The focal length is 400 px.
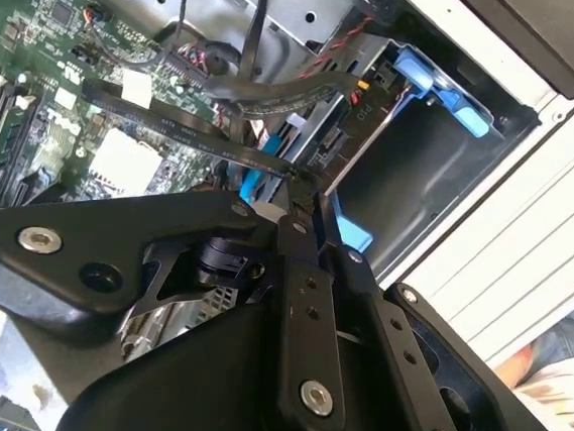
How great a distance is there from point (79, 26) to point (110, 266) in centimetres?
27.3

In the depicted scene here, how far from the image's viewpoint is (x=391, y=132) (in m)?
0.29

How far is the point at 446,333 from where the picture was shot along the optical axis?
0.10 meters

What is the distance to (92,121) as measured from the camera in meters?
0.30

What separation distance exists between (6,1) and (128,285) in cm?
30.2

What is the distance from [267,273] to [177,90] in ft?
0.76

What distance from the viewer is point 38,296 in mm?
63

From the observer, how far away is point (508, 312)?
41.1 cm

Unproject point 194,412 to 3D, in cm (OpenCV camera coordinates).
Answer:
(-1.4, 3.0, 6.0)

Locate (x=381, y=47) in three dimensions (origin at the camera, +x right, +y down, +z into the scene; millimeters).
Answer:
(37, -66, 158)

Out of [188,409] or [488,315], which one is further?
[488,315]

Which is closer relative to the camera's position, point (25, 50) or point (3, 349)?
point (3, 349)

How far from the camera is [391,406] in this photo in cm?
7.1

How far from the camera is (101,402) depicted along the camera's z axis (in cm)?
5.5

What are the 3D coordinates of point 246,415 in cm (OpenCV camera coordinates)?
(-0.7, 3.2, 6.3)

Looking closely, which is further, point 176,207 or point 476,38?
point 476,38

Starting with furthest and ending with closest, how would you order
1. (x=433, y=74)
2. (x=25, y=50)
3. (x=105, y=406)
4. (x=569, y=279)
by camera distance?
1. (x=569, y=279)
2. (x=25, y=50)
3. (x=433, y=74)
4. (x=105, y=406)

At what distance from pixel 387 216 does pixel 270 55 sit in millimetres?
152

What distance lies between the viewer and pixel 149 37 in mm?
286

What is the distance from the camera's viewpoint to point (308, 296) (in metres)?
0.09

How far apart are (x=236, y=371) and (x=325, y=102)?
0.15 metres

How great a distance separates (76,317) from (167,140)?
26.5 cm

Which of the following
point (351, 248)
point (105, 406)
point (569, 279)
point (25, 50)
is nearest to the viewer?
point (105, 406)
